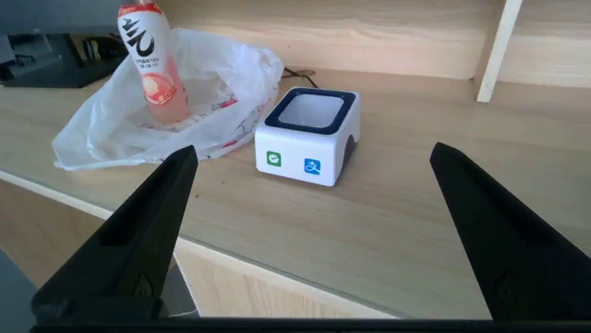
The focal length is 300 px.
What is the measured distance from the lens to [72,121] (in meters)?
0.436

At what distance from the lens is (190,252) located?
29.9 cm

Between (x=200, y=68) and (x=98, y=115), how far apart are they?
8.49 inches

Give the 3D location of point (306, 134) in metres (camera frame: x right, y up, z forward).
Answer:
(0.012, 0.035, 0.319)

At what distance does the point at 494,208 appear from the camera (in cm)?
8.6

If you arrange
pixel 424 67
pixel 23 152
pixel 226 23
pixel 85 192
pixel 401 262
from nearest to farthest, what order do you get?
pixel 401 262 < pixel 85 192 < pixel 23 152 < pixel 424 67 < pixel 226 23

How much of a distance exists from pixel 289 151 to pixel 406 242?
5.79 inches

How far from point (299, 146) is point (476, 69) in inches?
16.65

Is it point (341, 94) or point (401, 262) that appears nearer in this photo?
point (401, 262)

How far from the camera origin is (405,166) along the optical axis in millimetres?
359

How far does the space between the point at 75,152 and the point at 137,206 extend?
39.9cm

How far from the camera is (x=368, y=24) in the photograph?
1.936 feet

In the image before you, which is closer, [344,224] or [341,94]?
[344,224]

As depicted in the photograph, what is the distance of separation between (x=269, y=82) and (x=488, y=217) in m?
0.429

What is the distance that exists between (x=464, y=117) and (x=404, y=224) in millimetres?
248

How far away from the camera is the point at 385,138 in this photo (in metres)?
0.413

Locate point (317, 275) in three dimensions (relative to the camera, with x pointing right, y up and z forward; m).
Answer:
(0.019, -0.089, 0.252)

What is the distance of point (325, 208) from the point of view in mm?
312

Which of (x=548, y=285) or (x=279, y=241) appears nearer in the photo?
(x=548, y=285)

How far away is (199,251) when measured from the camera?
0.953 feet

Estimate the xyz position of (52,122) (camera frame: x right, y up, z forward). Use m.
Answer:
(-0.444, 0.083, 0.552)

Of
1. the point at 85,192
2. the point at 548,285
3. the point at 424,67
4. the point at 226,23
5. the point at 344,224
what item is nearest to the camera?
the point at 548,285

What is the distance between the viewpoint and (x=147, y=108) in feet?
1.747
